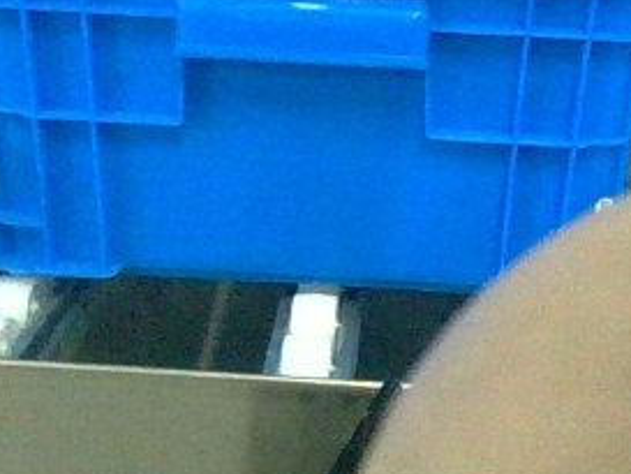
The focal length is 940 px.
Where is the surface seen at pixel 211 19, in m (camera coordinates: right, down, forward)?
(-0.042, -0.088, 0.380)

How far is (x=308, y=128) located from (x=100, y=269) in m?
0.124

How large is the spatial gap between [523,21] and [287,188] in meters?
0.132

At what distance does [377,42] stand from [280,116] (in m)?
0.065

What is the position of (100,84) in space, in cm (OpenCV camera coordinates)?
(-9.4, -6.7, 41.7)

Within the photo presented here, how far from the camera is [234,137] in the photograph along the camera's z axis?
1.395 feet

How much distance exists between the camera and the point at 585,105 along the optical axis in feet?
1.304

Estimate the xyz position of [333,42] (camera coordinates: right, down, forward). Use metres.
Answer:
(0.008, -0.078, 0.375)

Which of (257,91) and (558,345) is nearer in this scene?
(558,345)

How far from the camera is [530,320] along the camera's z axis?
0.242ft

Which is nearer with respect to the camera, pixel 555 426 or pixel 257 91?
pixel 555 426

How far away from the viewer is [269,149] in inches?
16.79

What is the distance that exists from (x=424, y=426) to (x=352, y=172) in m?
0.353

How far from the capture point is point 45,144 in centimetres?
43.2

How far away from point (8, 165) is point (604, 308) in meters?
0.409

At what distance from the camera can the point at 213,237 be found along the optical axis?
17.76 inches

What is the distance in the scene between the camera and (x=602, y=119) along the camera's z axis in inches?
15.76

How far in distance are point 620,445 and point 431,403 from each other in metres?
0.021

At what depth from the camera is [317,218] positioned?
441mm

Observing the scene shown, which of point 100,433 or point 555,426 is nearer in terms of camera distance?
point 555,426

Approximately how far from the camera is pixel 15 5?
0.401m
